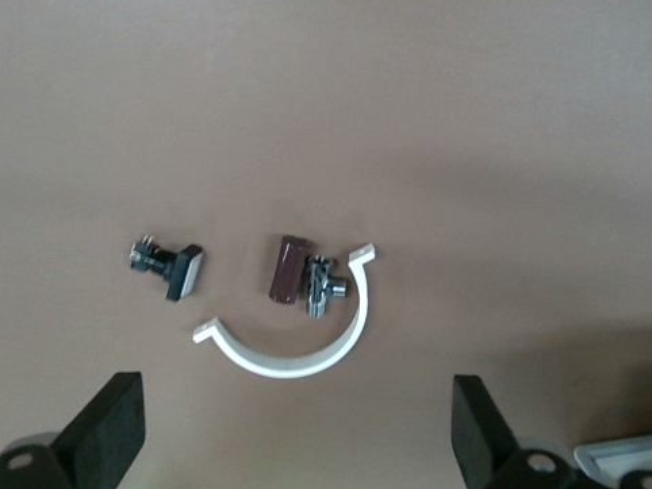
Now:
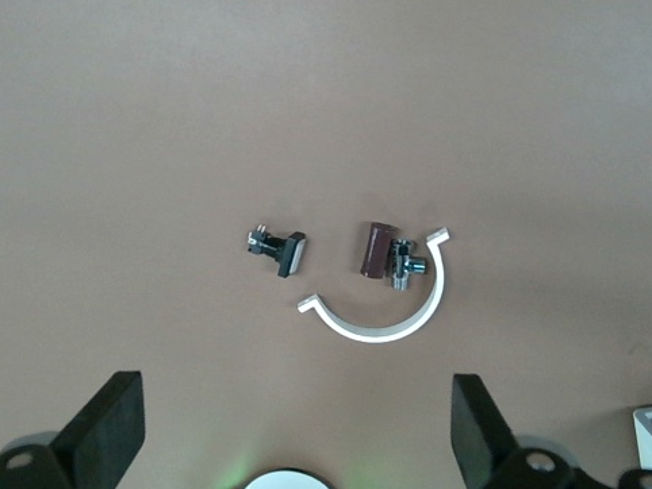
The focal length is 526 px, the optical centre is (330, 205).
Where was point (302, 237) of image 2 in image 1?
[198, 251]
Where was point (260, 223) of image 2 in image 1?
[146, 233]
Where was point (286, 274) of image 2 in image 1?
[176, 297]
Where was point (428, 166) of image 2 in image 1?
[352, 169]
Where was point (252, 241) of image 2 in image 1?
[135, 255]
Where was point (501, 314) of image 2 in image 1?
[433, 342]
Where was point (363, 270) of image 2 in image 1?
[272, 293]
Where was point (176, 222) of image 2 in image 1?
[39, 229]
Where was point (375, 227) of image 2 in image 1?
[287, 242]
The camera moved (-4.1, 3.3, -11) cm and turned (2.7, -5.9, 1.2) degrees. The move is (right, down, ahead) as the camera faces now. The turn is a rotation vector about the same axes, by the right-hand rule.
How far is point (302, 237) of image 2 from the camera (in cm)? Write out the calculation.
Same point in image 1: (198, 251)
Lens distortion: small
With the camera's turn undone = (198, 251) rotated by (-2.7, 5.9, -1.2) degrees = (255, 277)
Shift in x = 255 - 302 = -47 px
Pixels from centre = 255 - 330 = -75 px
Depth = (focal length * move right - pixels from centre * move ahead) / shift = (526 * (-4.1) - (-75) * (-11)) / (-47) = (-2156.6 - 825) / (-47) = -2981.6 / (-47) = 63.4 cm
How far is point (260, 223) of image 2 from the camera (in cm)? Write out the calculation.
Same point in image 1: (146, 233)
Lens distortion: small
With the camera's turn undone = (146, 233) rotated by (-2.7, 5.9, -1.2) degrees = (205, 260)
Shift in x = 205 - 260 = -55 px
Pixels from centre = 205 - 330 = -125 px
Depth = (focal length * move right - pixels from centre * move ahead) / shift = (526 * (-4.1) - (-125) * (-11)) / (-55) = (-2156.6 - 1375) / (-55) = -3531.6 / (-55) = 64.2 cm
